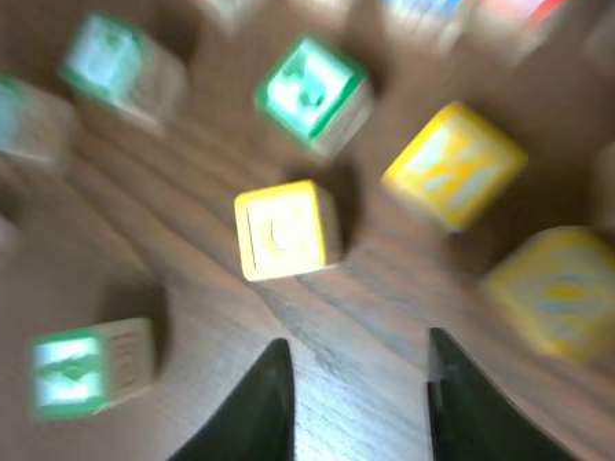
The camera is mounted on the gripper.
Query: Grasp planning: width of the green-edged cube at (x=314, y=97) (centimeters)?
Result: around 3.9 centimeters
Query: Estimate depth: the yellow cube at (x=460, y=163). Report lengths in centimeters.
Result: around 14.5 centimeters
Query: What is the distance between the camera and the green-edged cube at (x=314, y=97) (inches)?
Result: around 6.2 inches
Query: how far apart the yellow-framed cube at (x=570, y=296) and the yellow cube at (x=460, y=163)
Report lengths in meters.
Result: around 0.052 meters
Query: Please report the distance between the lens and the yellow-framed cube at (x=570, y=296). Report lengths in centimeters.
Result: around 13.3 centimeters
